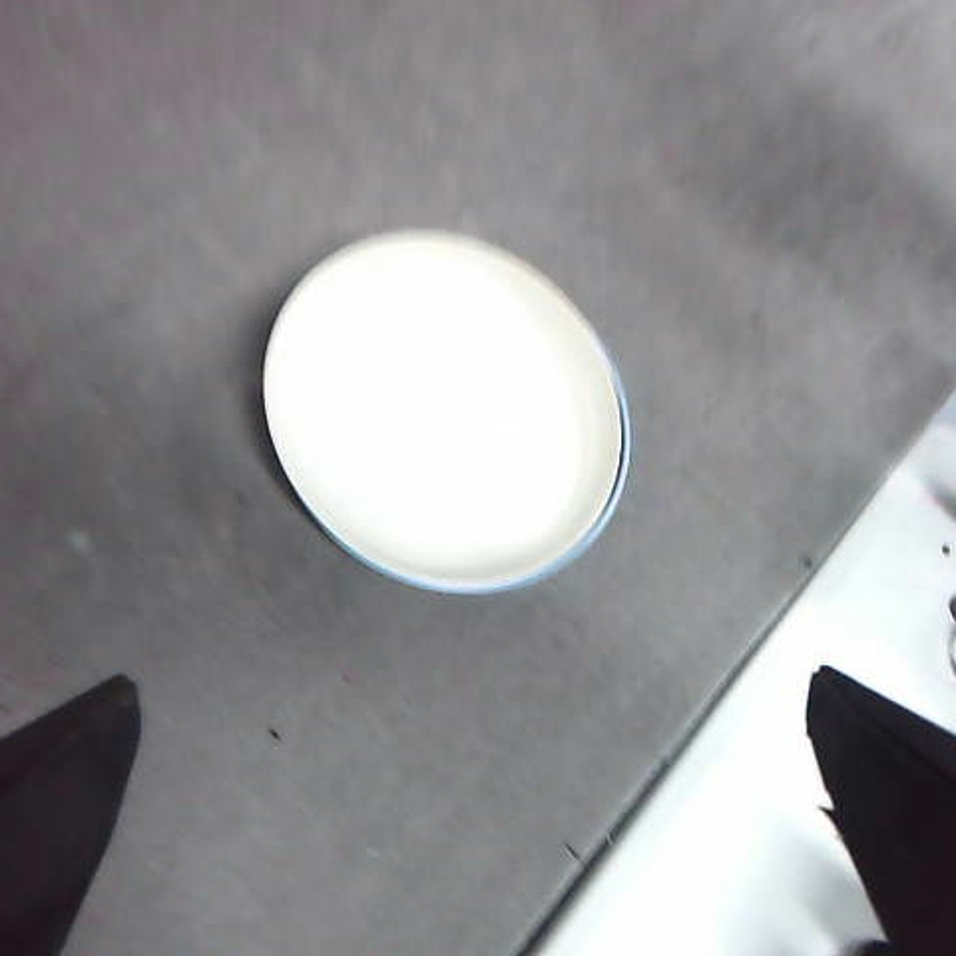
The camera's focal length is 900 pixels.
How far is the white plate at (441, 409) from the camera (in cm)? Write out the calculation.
Real size ≈ 20.3 cm
Edges: (265, 412), (626, 412)
Apparent size = 626 − 265 = 361 px
Depth = focal length × real size / apparent size = 900 × 20.3 / 361 = 50.6 cm
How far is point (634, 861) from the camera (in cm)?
46.2
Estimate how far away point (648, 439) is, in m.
0.551
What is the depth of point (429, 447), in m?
0.506
